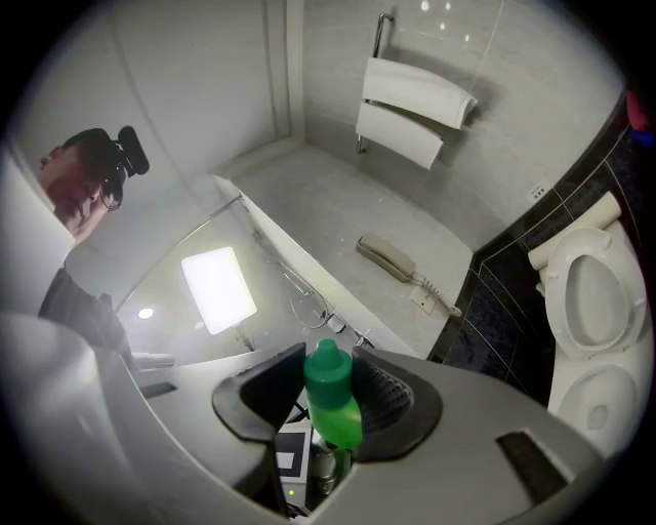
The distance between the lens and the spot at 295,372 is 89 mm.
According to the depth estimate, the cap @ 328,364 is 79 mm from the camera.
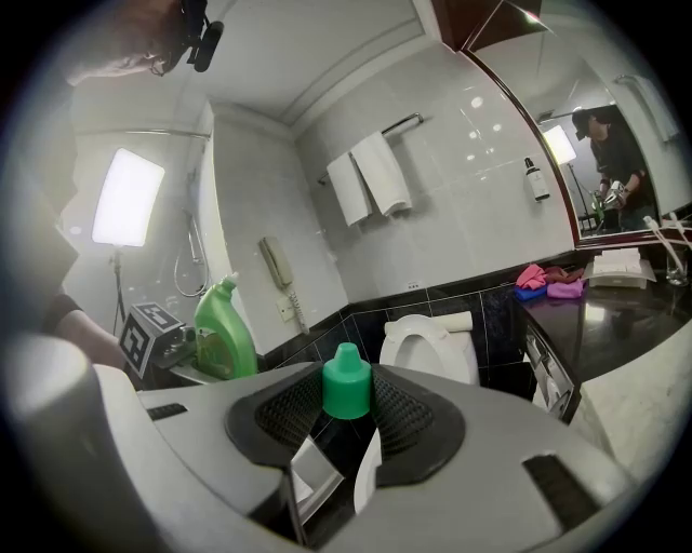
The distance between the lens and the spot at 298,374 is 84 mm.
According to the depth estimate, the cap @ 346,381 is 90 mm from the camera.
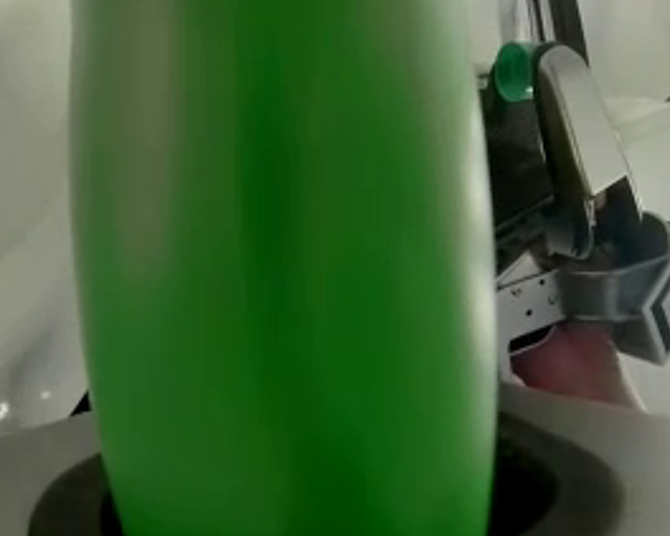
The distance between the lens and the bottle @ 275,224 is 47 mm.
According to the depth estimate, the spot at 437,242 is 53 mm from the camera.
